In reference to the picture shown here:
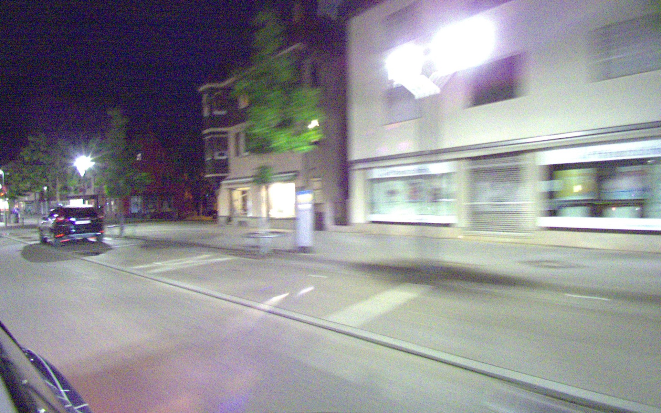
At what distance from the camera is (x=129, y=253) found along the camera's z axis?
11217mm

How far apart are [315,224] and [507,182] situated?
9106mm

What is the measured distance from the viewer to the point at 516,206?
11984 mm

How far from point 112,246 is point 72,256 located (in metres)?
2.43

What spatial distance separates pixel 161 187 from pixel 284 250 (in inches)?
1689

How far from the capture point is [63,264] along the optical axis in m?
9.63

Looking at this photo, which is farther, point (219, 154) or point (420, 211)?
point (219, 154)

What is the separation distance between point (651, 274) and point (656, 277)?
0.87ft

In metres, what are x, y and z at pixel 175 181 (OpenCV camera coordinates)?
(-19.63, -3.03, 45.02)

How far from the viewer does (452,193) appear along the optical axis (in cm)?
1250

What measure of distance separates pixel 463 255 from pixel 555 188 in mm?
3815

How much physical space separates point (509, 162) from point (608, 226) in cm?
303

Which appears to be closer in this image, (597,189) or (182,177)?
(597,189)

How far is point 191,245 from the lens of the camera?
12836 millimetres

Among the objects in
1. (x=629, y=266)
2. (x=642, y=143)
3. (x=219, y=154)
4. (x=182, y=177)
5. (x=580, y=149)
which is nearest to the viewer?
(x=629, y=266)

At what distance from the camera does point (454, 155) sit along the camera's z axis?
38.2 ft

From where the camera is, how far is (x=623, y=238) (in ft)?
28.8

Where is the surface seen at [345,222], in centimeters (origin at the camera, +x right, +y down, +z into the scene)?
(93, 79, 1613)

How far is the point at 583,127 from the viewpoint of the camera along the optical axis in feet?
30.4

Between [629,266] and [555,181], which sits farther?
[555,181]

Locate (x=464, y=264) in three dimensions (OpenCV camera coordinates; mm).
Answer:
(3062, 1269, 7546)

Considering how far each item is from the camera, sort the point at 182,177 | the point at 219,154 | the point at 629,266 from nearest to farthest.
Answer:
the point at 629,266, the point at 219,154, the point at 182,177

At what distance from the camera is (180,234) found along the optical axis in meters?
17.6
